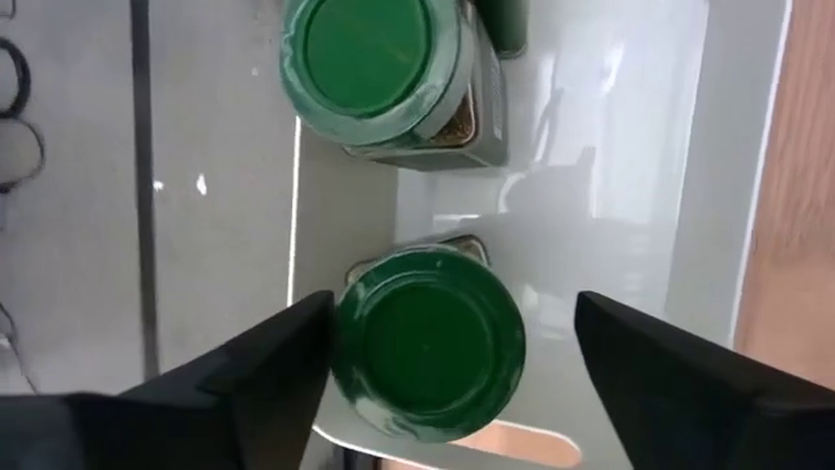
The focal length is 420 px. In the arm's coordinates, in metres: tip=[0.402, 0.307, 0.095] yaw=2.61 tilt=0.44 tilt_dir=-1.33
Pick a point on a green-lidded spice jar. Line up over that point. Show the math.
Green-lidded spice jar: pixel (428, 342)
Going straight down, the gripper lands at: (459, 313)
Gap right in the picture ≈ -0.002 m
Gap up in the picture ≈ -0.004 m
Picture right, in the arm's axes = (cos(yaw), sin(yaw)) = (cos(2.61), sin(2.61)) = (-0.862, 0.507)
Picture up, in the arm's axes = (-sin(yaw), cos(yaw)) = (-0.507, -0.862)
Move = gap right × picture right + gap up × picture up = -0.002 × (-0.862, 0.507) + (-0.004) × (-0.507, -0.862) = (0.004, 0.002) m
Target = tip + move = (0.402, 0.307) + (0.004, 0.002) = (0.406, 0.309) m
Length of the move = √(0.004² + 0.002²) = 0.004 m
Lined up before moving (within 0.02 m)? 0.004 < 0.02, so yes
